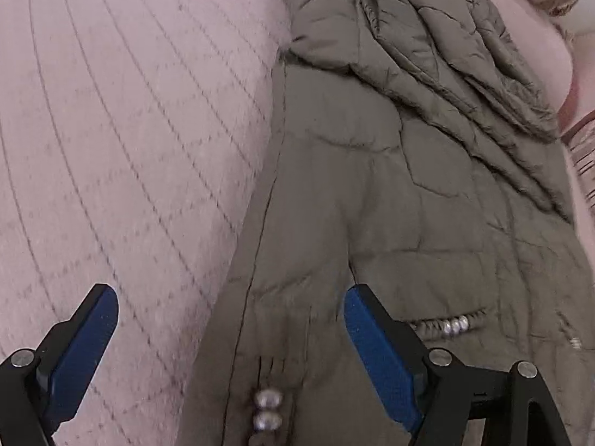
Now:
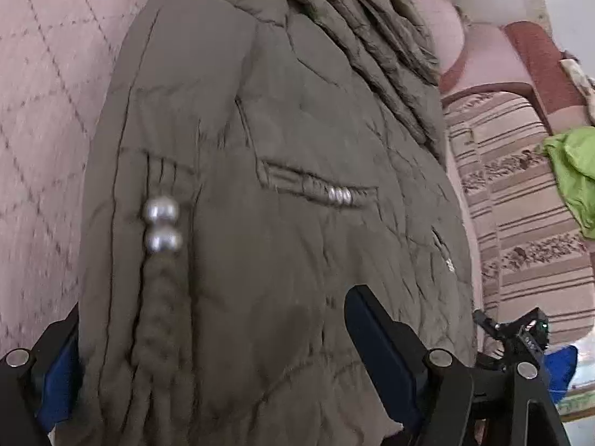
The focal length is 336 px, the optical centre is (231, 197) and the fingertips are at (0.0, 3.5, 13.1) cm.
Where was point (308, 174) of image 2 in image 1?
[421, 321]
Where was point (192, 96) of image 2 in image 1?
[305, 286]
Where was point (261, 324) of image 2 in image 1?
out of view
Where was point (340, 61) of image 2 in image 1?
[458, 161]
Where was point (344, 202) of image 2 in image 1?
[461, 330]
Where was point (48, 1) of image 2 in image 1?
[163, 187]
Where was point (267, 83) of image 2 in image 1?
[383, 233]
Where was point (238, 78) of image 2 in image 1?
[351, 241]
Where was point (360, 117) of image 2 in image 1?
[481, 222]
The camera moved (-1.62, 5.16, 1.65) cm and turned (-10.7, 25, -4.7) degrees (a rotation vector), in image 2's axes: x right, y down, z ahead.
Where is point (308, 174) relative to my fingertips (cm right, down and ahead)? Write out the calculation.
In image 1: (421, 321)
Lens distortion: too large to triangulate
Estimated depth ≈ 16.1 cm
Right of the camera = (x − centre x) × depth / focal length = (308 − 231) × 16.1 / 336 = 3.7 cm
Down from the camera = (y − centre y) × depth / focal length = (174 − 197) × 16.1 / 336 = -1.1 cm
Offset = (right, down, depth) − fingertips = (3.7, -1.1, 16.1) − (0.0, 3.5, 13.1) = (3.7, -4.6, 3.0) cm
Between the fingers? no
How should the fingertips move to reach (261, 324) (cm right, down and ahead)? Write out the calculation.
In image 1: out of view, so can't triangulate
Estimated depth ≈ 11.6 cm
Right of the camera ≈ 1.1 cm
Down from the camera ≈ 4.6 cm
Offset = (right, down, depth) − fingertips = (1.1, 4.6, 11.6) − (0.0, 3.5, 13.1) = (1.1, 1.1, -1.5) cm
Between the fingers? yes
